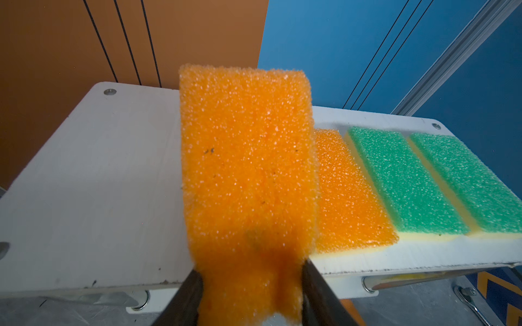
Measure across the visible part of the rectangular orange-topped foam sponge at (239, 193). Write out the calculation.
Actual size ≈ 6.3 cm
Opposite edges: (183, 196), (318, 191)
Apparent size = sqrt((318 - 183)^2 + (196 - 191)^2) = 135 px
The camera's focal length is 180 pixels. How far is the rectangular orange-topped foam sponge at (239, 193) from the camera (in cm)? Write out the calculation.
Depth = focal length * actual size / apparent size = 180 * 6.3 / 135 = 8.4 cm
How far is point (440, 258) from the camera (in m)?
0.154
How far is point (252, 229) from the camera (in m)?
0.083
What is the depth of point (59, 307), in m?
0.346
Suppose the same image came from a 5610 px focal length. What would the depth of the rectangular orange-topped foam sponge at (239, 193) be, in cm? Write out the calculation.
Depth = focal length * actual size / apparent size = 5610 * 6.3 / 135 = 261.8 cm
